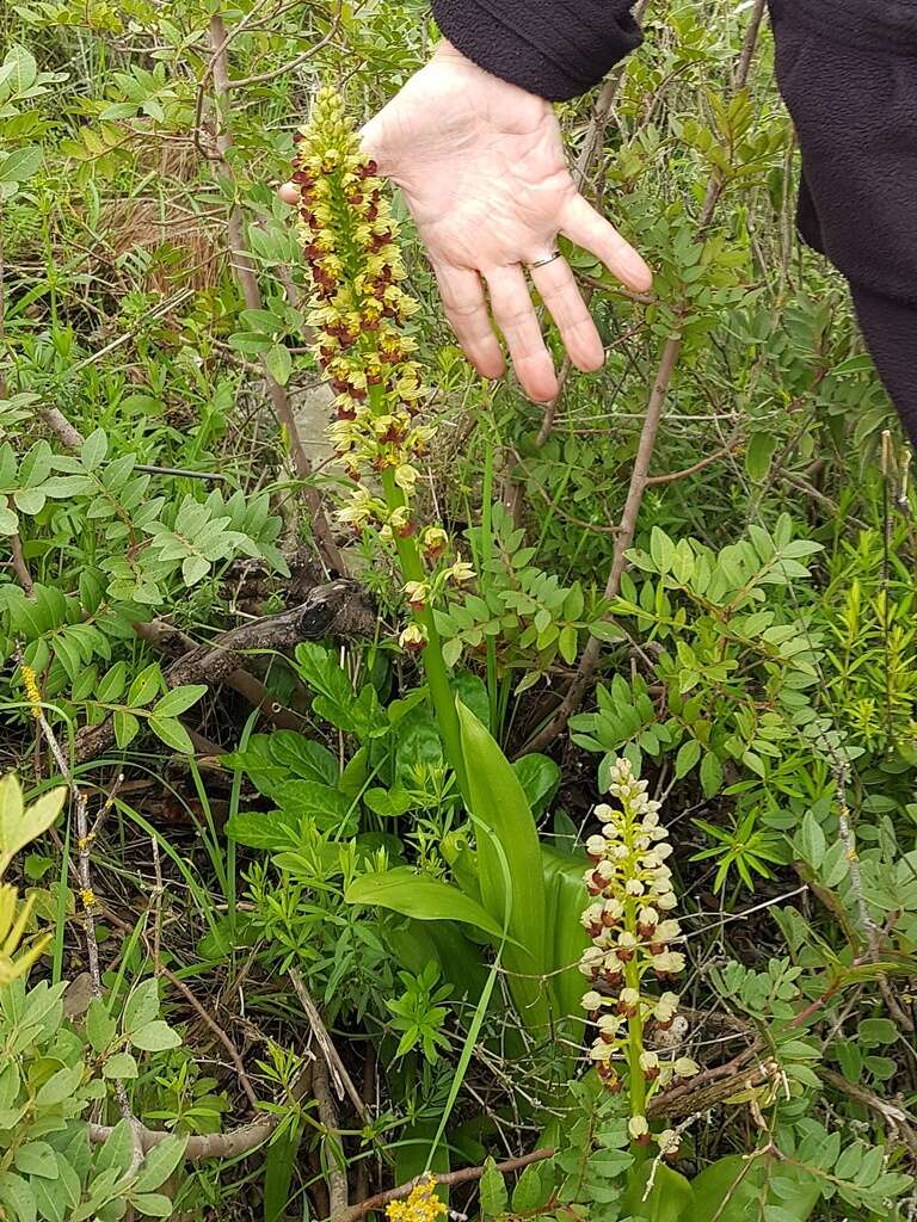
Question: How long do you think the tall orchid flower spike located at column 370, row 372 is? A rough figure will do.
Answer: about 40 cm

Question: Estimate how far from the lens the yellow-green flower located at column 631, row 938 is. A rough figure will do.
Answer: about 103 cm

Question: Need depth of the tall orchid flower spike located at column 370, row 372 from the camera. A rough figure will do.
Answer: about 110 cm

